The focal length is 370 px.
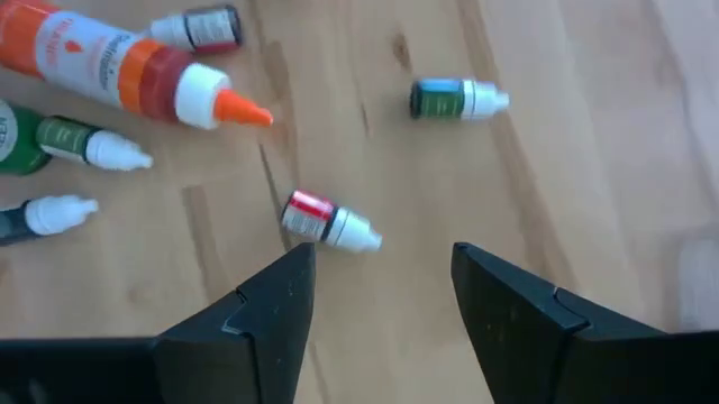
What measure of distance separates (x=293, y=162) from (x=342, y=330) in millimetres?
88

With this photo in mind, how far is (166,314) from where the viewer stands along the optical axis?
0.588 ft

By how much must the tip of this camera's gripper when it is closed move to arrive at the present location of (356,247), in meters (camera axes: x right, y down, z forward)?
(-0.011, 0.004, 0.066)

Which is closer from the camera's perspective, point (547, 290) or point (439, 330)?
point (547, 290)

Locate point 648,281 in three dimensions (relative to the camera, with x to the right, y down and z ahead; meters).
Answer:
(0.155, 0.043, 0.192)

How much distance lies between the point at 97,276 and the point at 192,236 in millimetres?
50

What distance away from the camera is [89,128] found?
169mm

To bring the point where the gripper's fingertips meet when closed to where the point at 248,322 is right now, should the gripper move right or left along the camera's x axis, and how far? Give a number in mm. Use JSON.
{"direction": "left", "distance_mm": 29}

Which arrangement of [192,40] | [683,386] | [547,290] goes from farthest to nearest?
1. [192,40]
2. [547,290]
3. [683,386]

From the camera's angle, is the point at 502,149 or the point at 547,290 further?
the point at 502,149

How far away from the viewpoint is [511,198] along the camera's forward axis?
0.628 feet

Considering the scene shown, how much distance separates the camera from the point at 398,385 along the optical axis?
18.3 cm

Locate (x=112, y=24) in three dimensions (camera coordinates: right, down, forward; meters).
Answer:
(-0.126, -0.092, 0.187)

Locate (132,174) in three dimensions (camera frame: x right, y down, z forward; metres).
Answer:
(-0.114, -0.013, 0.183)

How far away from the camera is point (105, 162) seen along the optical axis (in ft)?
0.55

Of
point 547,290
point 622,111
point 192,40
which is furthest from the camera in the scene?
point 622,111

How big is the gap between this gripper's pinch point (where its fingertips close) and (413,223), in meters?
0.08

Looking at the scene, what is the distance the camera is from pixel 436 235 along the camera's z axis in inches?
7.41

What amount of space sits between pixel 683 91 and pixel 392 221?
0.18 m

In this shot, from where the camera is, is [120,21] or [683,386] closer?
[683,386]

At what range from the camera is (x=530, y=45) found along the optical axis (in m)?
0.20

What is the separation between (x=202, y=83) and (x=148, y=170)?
5.7 centimetres

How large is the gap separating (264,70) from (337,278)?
114 mm

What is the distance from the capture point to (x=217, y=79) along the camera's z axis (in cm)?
16.2

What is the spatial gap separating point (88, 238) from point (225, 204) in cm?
6.9

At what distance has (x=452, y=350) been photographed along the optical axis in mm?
185

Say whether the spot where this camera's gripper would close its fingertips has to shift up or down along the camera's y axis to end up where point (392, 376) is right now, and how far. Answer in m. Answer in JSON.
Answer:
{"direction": "down", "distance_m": 0.070}
